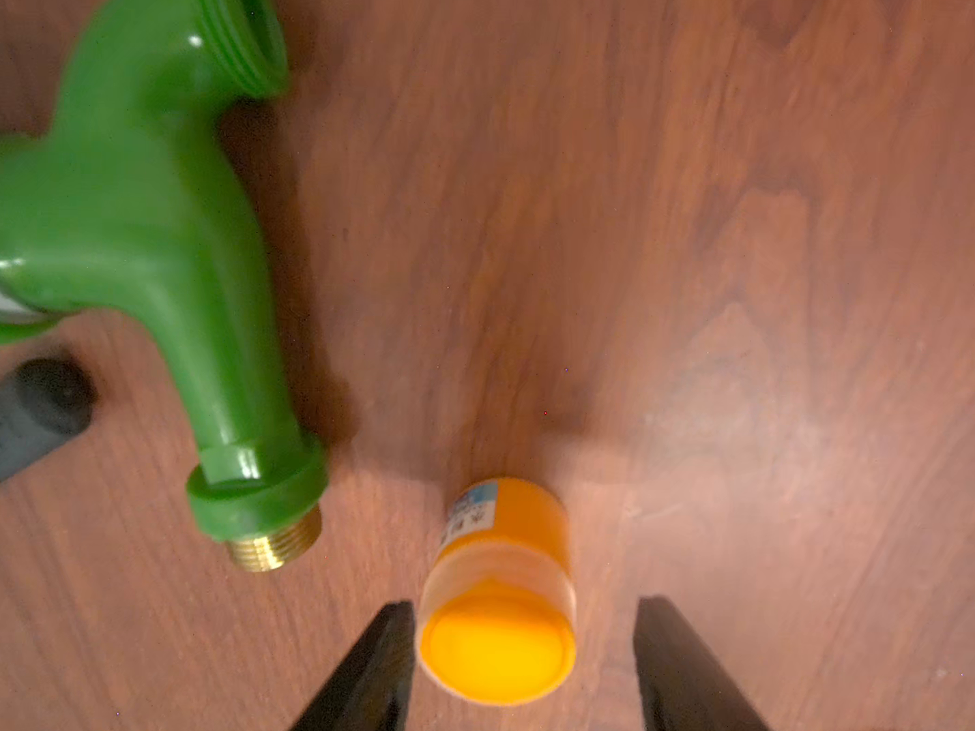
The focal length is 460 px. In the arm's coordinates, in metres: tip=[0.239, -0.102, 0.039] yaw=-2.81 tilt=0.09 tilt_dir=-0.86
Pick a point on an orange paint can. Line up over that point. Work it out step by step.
Orange paint can: pixel (497, 635)
Spot straight below the gripper: (531, 611)
Gap right in the picture ≈ -0.006 m
Gap up in the picture ≈ 0.004 m
Picture right, in the arm's axes = (cos(yaw), sin(yaw)) = (cos(-2.81), sin(-2.81)) = (-0.946, -0.326)
Picture up, in the arm's axes = (-sin(yaw), cos(yaw)) = (0.326, -0.946)
Move = gap right * picture right + gap up * picture up = -0.006 * (-0.946, -0.326) + 0.004 * (0.326, -0.946) = (0.007, -0.002) m
Goal = tip + move = (0.239, -0.102) + (0.007, -0.002) = (0.246, -0.104) m
Length of the move = sqrt(0.007^2 + (-0.002)^2) = 0.007 m
Lined up to begin with (within 0.02 m)? 0.007 < 0.02, so yes
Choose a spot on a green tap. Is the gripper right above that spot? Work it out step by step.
Green tap: pixel (118, 218)
Spot straight below the gripper: (531, 611)
Gap right in the picture ≈ -0.066 m
Gap up in the picture ≈ 0.073 m
Picture right, in the arm's axes = (cos(yaw), sin(yaw)) = (cos(-2.81), sin(-2.81)) = (-0.946, -0.326)
Picture up, in the arm's axes = (-sin(yaw), cos(yaw)) = (0.326, -0.946)
Move = gap right * picture right + gap up * picture up = -0.066 * (-0.946, -0.326) + 0.073 * (0.326, -0.946) = (0.086, -0.048) m
Goal = tip + move = (0.239, -0.102) + (0.086, -0.048) = (0.325, -0.150) m
Length of the move = sqrt(0.086^2 + (-0.048)^2) = 0.098 m
Lined up (within 0.02 m)? 0.098 >= 0.02, so no
